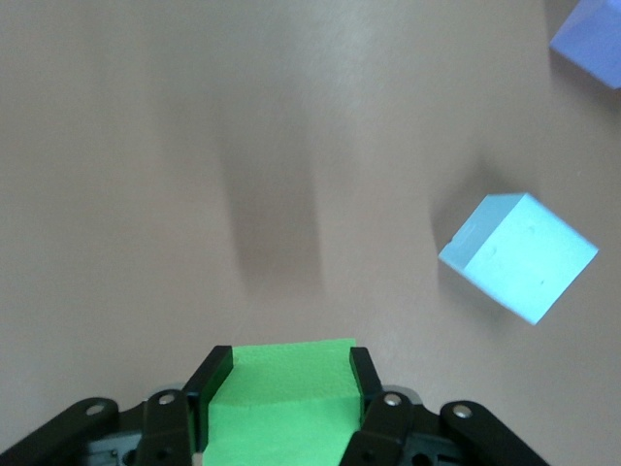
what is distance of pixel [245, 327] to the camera 31.4 cm.
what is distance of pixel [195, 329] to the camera 31.7 cm.
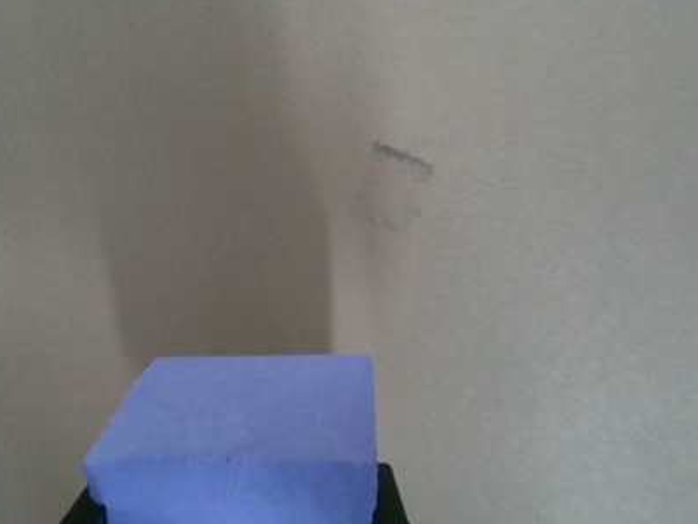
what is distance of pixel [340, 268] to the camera 22.4 cm.
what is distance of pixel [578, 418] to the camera 23.0 cm.
